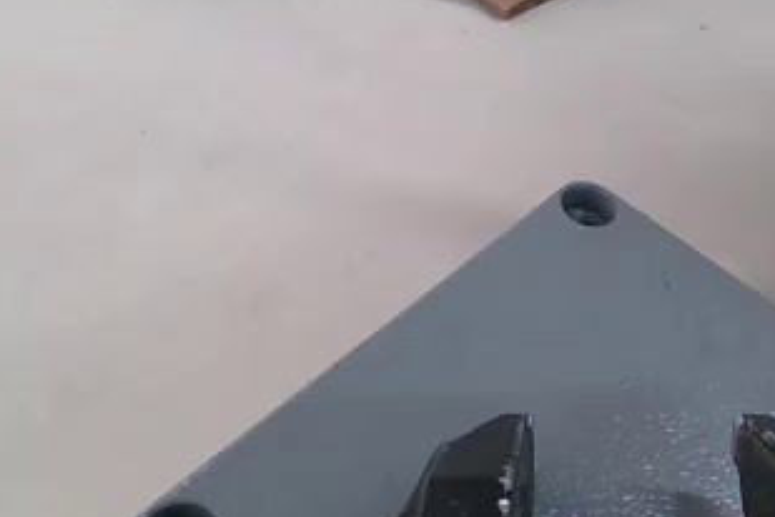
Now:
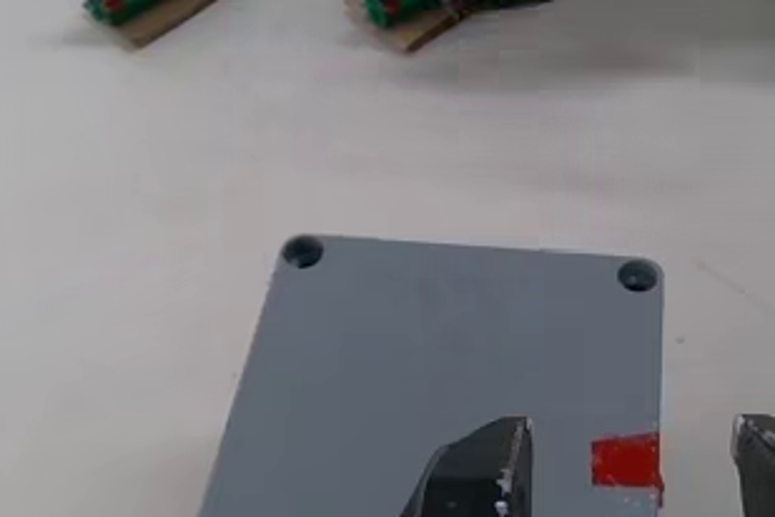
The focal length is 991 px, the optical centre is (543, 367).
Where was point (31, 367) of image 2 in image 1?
[9, 335]
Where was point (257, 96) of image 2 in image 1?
[319, 36]
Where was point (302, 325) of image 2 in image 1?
[528, 322]
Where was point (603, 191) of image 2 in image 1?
[746, 212]
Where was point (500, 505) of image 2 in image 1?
on the gripper
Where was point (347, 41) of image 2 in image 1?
out of view
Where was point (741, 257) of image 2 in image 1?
out of view
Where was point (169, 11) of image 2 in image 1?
out of view
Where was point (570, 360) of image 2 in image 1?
out of view
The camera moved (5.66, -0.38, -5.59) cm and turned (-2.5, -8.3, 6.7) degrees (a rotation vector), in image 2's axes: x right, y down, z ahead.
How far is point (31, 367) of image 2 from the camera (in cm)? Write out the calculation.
Same point in image 1: (9, 335)
Lens distortion: too large to triangulate
Depth ≈ 23.9 cm
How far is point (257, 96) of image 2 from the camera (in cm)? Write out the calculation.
Same point in image 1: (319, 36)
Lens distortion: small
Without the rotation = (319, 36) rotated by (2.5, 8.3, -6.7) degrees = (425, 16)
Parallax in x = 425 - 257 = 168 px
Pixels from centre = 425 - 543 = -118 px
Depth = (focal length × move right - pixels from centre × move ahead) / parallax = (991 × 5.66 - (-118) × (-5.59)) / 168 = (5609.06 - 659.62) / 168 = 4949.44 / 168 = 29.5 cm
